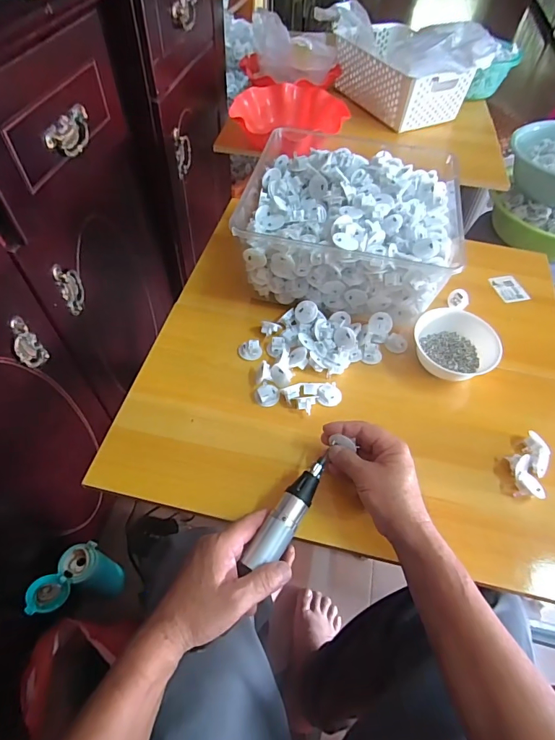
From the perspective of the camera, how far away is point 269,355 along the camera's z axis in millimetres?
592

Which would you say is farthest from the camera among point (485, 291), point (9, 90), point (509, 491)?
point (485, 291)

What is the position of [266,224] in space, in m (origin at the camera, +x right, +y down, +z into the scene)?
(-0.016, -0.206, 0.587)

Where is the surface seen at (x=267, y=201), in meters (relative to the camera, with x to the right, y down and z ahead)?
(-0.014, -0.244, 0.601)

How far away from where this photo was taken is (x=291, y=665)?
75.8 cm

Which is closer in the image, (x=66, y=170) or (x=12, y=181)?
(x=12, y=181)

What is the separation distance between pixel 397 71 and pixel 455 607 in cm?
89.6

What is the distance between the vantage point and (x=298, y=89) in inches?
33.10

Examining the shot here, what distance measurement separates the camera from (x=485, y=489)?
0.497 meters

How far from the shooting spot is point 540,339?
0.641 m

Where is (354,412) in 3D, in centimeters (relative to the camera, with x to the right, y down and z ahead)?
(10.2, 5.6, 55.0)

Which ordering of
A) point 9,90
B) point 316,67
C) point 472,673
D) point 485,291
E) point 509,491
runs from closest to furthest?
point 472,673 < point 9,90 < point 509,491 < point 485,291 < point 316,67

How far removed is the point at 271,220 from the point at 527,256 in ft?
1.501

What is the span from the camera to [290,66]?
2.866 feet

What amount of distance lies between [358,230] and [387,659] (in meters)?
0.528

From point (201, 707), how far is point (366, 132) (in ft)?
3.264

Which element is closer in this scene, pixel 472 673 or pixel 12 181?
pixel 472 673

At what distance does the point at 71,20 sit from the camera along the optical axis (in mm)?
465

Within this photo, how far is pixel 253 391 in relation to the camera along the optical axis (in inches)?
21.87

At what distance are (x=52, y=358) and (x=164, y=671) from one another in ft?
1.466

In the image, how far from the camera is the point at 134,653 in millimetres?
334

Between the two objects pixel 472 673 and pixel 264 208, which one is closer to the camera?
pixel 472 673

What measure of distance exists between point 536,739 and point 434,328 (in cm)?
45.8
